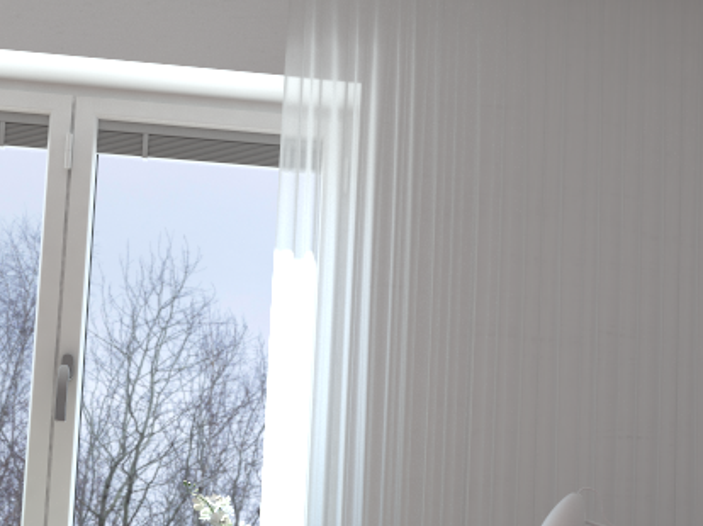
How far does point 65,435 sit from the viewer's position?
4044 millimetres

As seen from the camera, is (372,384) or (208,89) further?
(208,89)

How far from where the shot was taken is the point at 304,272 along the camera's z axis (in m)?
3.89

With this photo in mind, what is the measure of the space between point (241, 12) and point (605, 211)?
3.54ft

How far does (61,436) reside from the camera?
404 centimetres

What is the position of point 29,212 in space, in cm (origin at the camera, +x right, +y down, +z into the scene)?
(-85, -12, 421)

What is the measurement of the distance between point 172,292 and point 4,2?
2.74 feet

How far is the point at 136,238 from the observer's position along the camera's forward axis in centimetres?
421

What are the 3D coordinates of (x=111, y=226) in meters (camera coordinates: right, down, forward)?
(-0.64, -0.09, 4.22)

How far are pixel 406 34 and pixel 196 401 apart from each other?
112cm

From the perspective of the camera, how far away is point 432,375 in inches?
152

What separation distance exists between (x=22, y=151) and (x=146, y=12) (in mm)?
521

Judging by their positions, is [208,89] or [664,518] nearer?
[664,518]

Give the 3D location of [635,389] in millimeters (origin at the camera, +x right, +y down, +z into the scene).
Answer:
(738, 325, 3868)

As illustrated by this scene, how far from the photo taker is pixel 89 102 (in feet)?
13.9

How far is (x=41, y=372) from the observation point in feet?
13.4

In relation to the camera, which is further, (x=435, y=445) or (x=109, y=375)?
(x=109, y=375)

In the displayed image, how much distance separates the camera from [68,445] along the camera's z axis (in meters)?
4.04

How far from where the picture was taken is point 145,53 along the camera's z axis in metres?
4.06

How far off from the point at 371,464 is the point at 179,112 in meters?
1.14

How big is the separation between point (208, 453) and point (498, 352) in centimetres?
84
